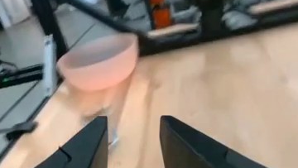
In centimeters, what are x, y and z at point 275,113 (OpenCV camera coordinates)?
(14.9, 3.5, 34.5)

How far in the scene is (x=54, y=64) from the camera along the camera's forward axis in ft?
1.983

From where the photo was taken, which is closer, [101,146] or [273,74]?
[101,146]

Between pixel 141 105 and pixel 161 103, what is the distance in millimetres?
33

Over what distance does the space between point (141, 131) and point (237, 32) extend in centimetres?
33.6

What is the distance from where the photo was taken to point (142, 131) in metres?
0.377

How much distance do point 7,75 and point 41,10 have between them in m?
0.259

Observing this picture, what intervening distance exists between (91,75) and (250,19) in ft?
1.162

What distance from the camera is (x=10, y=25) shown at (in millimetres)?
4867

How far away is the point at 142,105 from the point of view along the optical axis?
43.9 cm

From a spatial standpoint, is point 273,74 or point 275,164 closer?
point 275,164

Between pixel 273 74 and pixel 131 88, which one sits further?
pixel 131 88

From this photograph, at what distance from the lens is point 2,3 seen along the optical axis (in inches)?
181.84

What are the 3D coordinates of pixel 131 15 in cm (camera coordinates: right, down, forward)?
(-19.6, -72.7, 282.5)

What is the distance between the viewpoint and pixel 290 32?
53.7cm

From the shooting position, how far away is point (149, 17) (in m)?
2.758

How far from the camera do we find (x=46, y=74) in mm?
595

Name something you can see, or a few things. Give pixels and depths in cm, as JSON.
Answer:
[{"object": "pink bowl", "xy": [99, 63], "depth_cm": 48.3}]
